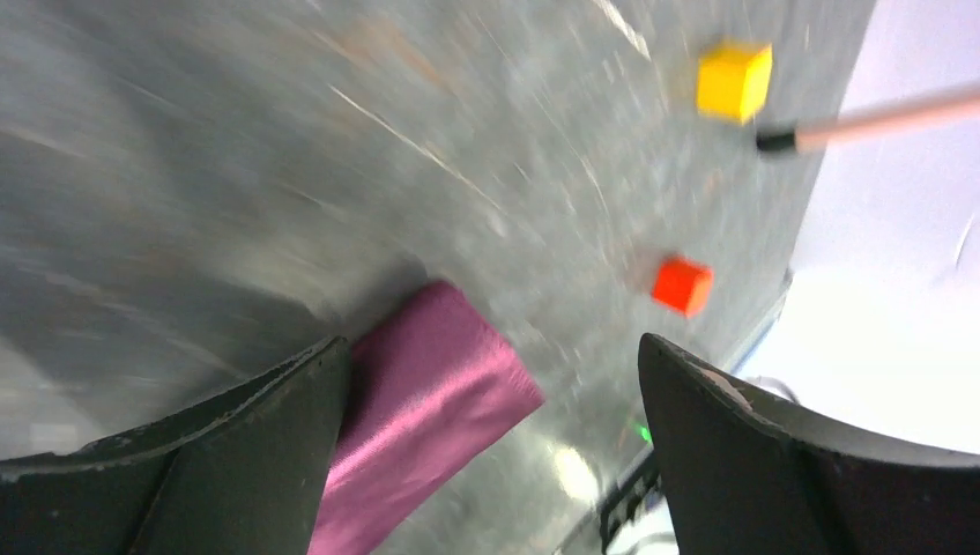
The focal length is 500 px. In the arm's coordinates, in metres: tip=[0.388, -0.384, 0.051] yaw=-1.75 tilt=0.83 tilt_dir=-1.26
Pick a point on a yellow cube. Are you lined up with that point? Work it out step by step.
Yellow cube: pixel (736, 64)
Going straight down, the gripper lands at: (423, 298)
Error right in the image: about 0.178 m
Error up in the image: about 0.061 m
Image right, in the arm's axes = (cos(yaw), sin(yaw)) = (cos(-1.75), sin(-1.75)) = (-0.178, -0.984)
Image up, in the arm's axes = (-sin(yaw), cos(yaw)) = (0.984, -0.178)
Move = error right * image right + error up * image up = 0.178 * (-0.178, -0.984) + 0.061 * (0.984, -0.178) = (0.028, -0.186) m
Target = tip + move = (0.388, -0.384) + (0.028, -0.186) = (0.416, -0.570) m
Distance to move = sqrt(0.028^2 + (-0.186)^2) = 0.188 m
Lined up (within 0.02 m)? 0.188 >= 0.02, so no
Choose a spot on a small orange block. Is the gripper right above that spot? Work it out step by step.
Small orange block: pixel (682, 288)
Going straight down, the gripper lands at: (423, 298)
Error right in the image: about 0.184 m
Error up in the image: about -0.070 m
Image right, in the arm's axes = (cos(yaw), sin(yaw)) = (cos(-1.75), sin(-1.75)) = (-0.178, -0.984)
Image up, in the arm's axes = (-sin(yaw), cos(yaw)) = (0.984, -0.178)
Move = error right * image right + error up * image up = 0.184 * (-0.178, -0.984) + (-0.070) * (0.984, -0.178) = (-0.102, -0.169) m
Target = tip + move = (0.388, -0.384) + (-0.102, -0.169) = (0.286, -0.553) m
Distance to move = sqrt((-0.102)^2 + (-0.169)^2) = 0.197 m
Lined up (within 0.02 m)? 0.197 >= 0.02, so no
